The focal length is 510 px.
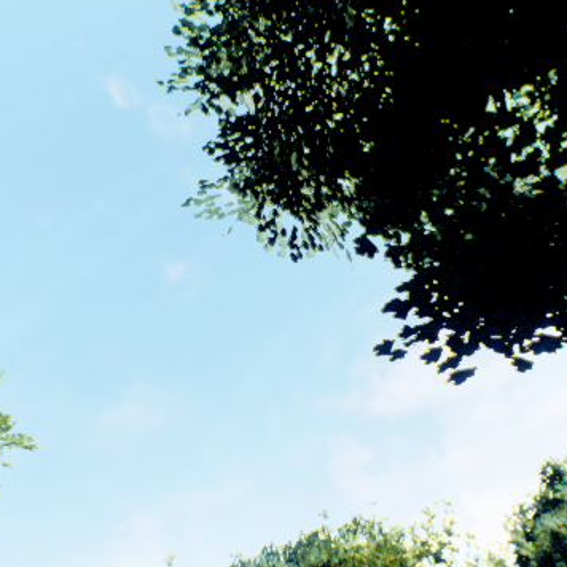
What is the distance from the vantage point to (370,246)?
11953mm

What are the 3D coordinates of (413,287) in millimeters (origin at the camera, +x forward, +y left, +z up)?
(13247, -3276, -156)

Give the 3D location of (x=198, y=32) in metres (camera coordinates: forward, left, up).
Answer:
(18.10, 3.01, 8.62)

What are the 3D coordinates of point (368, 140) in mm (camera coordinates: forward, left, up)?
(14631, -2326, 3905)

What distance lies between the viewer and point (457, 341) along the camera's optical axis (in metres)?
12.4

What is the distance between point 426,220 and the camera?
614 inches

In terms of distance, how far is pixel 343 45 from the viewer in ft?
51.3

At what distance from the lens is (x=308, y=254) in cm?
1895

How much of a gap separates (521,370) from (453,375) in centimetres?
405

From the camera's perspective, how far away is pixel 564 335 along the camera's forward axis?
34.0ft

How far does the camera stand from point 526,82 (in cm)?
909

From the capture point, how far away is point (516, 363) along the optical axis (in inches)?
482

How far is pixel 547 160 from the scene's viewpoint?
902cm
